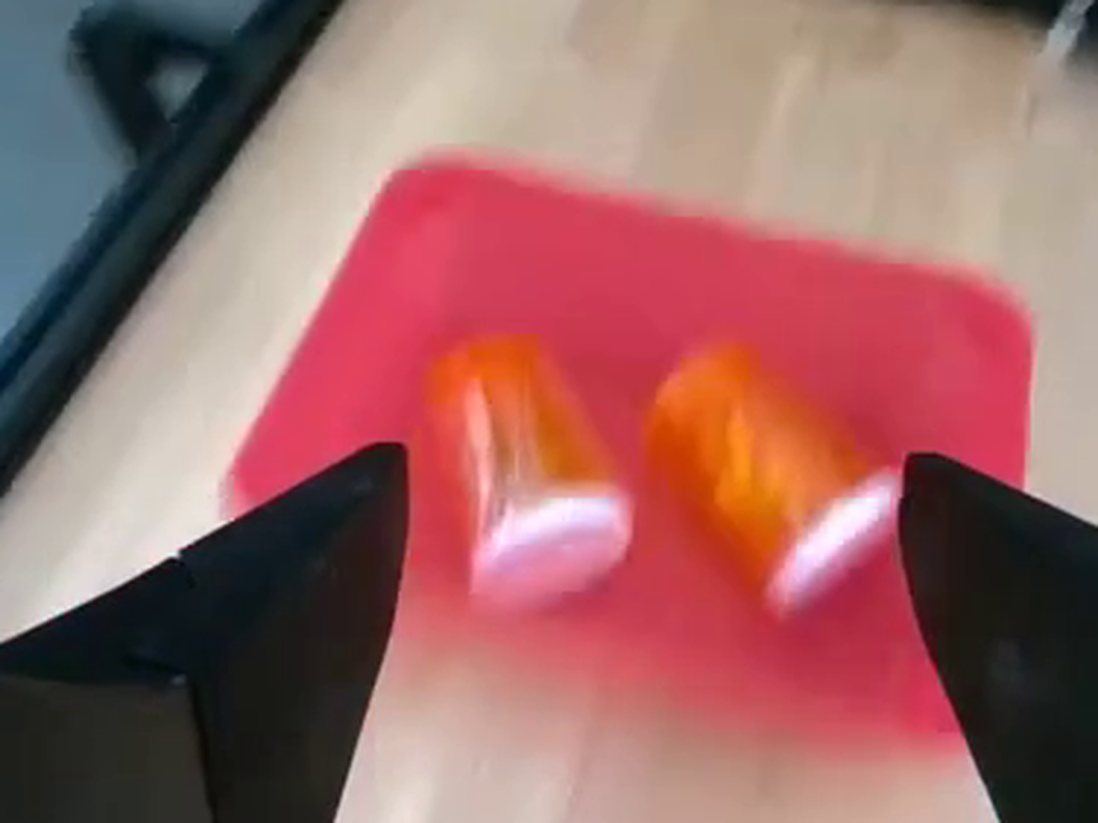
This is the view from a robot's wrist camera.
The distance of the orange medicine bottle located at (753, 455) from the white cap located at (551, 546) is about 6 centimeters.
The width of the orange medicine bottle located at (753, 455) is 4 centimeters.
